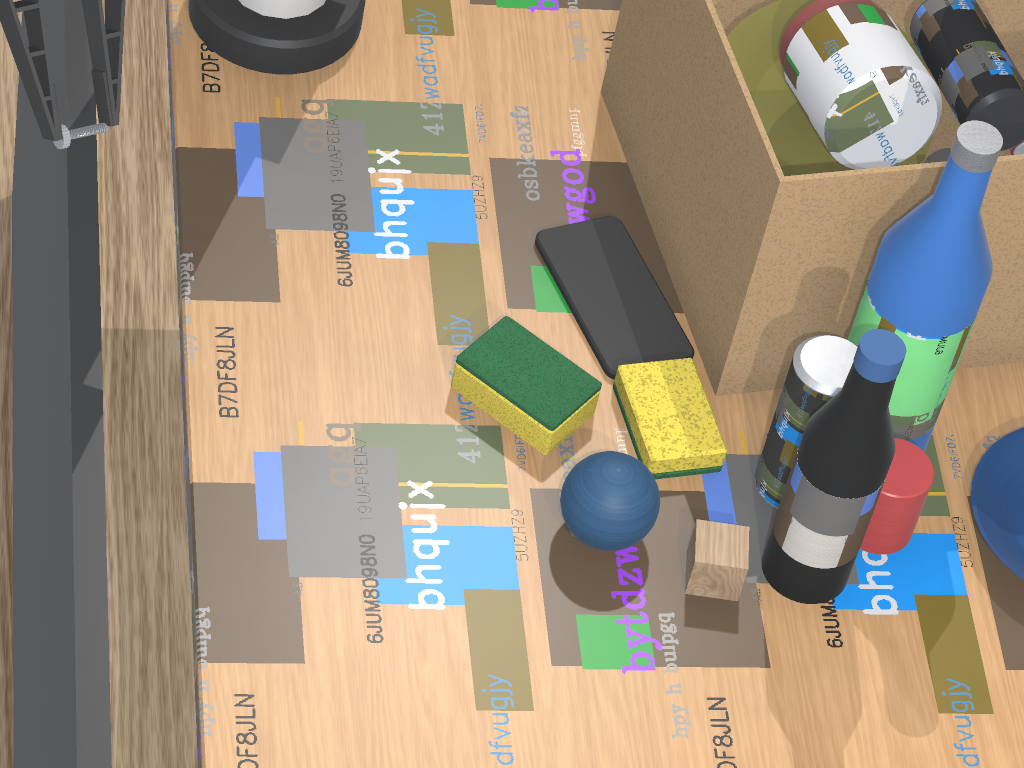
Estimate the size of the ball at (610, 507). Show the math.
Real span ~ 6.6 cm
Endpoints: (610, 451), (610, 550)
Apparent span = 550 - 451 = 99 px
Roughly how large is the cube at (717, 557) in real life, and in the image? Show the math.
Real span ~ 5.0 cm
Endpoints: (712, 597), (722, 523)
Apparent span = sqrt((722 - 712)**2 + (597 - 523)**2) = 75 px
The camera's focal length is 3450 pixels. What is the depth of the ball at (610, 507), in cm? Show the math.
Depth = focal length * real span / apparent span = 3450 * 6.6 / 99 = 230.0 cm
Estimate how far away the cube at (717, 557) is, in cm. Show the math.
Depth = focal length * real span / apparent span = 3450 * 5.0 / 75 = 230.0 cm
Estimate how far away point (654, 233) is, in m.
2.513
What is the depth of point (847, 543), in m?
2.269
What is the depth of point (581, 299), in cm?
245.0
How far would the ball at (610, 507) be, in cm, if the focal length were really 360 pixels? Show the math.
Depth = focal length * real span / apparent span = 360 * 6.6 / 99 = 24.0 cm
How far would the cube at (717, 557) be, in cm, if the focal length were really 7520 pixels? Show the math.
Depth = focal length * real span / apparent span = 7520 * 5.0 / 75 = 501.3 cm
